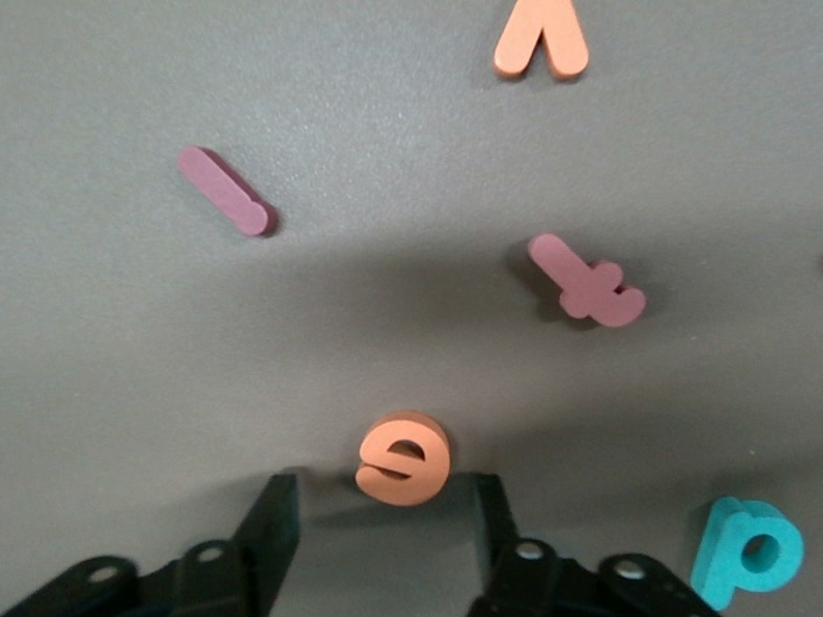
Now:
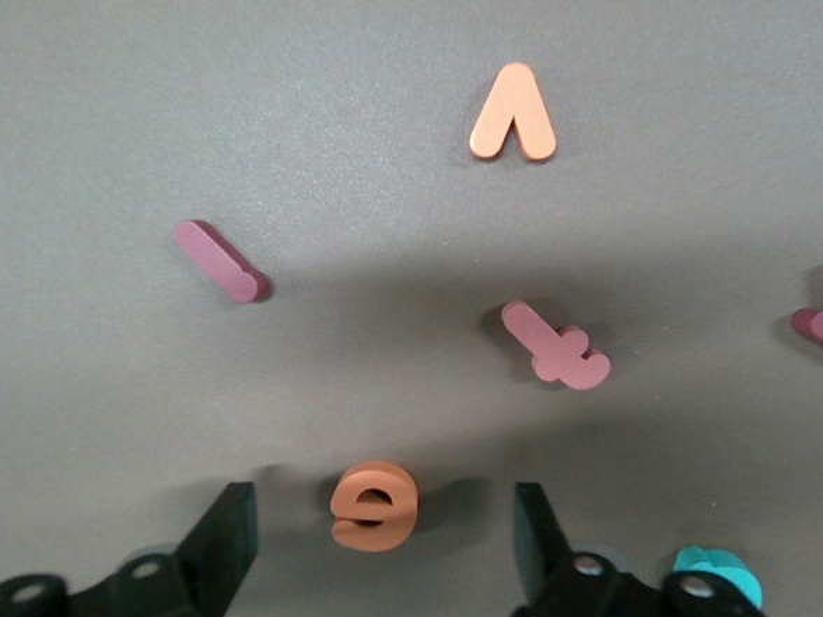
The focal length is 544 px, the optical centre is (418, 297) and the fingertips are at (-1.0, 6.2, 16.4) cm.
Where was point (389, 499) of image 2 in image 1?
[420, 451]
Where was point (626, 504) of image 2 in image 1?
[658, 454]
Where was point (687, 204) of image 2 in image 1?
[730, 127]
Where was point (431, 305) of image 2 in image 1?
[453, 239]
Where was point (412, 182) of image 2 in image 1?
[431, 105]
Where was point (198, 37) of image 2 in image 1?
out of view
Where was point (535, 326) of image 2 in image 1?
[565, 259]
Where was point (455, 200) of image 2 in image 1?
[478, 125]
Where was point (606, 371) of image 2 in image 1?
[641, 307]
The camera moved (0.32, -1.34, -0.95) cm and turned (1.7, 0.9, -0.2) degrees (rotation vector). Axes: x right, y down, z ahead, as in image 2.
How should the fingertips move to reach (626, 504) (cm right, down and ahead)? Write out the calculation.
Match in image 1: (658, 454)
Lens distortion: small
With the camera's turn undone = (658, 454) rotated by (-1.7, -0.9, 0.2) degrees = (649, 471)
Disparity in y = 471 - 504 = -33 px
Pixels from centre = 471 - 297 = 174 px
Depth = (focal length * move down - pixels from centre * move ahead) / disparity = (544 * (-1.34) - 174 * (-0.95)) / (-33) = (-728.96 - (-165.3)) / (-33) = -563.66 / (-33) = 17.1 cm
Right of the camera = (x - centre x) * depth / focal length = (626 - 418) * 17.1 / 544 = 6.5 cm
Down from the camera = (y - centre y) * depth / focal length = (504 - 297) * 17.1 / 544 = 6.5 cm
From the fingertips = (right, down, depth) - fingertips = (6.5, 6.5, 17.1) - (-1.0, 6.2, 16.4) = (7.5, 0.3, 0.7) cm
Between the fingers? no
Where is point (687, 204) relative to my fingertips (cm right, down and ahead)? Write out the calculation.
Match in image 1: (730, 127)
Lens distortion: small
With the camera's turn undone = (730, 127) rotated by (-1.7, -0.9, 0.2) degrees = (717, 147)
Disparity in y = 147 - 204 = -57 px
Pixels from centre = 147 - 297 = -150 px
Depth = (focal length * move down - pixels from centre * move ahead) / disparity = (544 * (-1.34) - (-150) * (-0.95)) / (-57) = (-728.96 - 142.5) / (-57) = -871.46 / (-57) = 15.3 cm
Right of the camera = (x - centre x) * depth / focal length = (687 - 418) * 15.3 / 544 = 7.6 cm
Down from the camera = (y - centre y) * depth / focal length = (204 - 297) * 15.3 / 544 = -2.6 cm
From the fingertips = (right, down, depth) - fingertips = (7.6, -2.6, 15.3) - (-1.0, 6.2, 16.4) = (8.6, -8.8, -1.1) cm
Between the fingers? no
